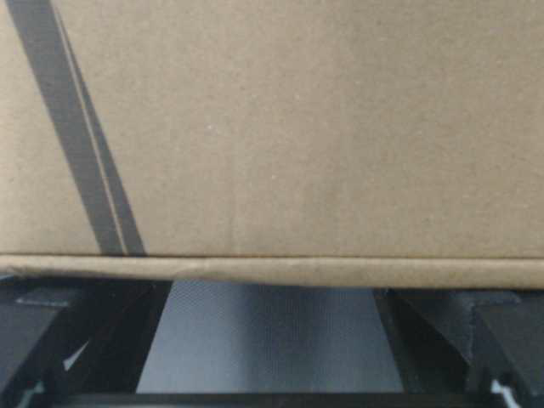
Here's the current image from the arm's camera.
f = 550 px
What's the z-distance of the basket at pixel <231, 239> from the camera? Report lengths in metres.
no basket in view
What's the camera depth reading for the point at <313, 160>? Report lengths in metres.
around 0.090 m
Give the pixel coordinates of the box.
<297, 128>
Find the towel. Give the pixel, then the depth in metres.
towel not found
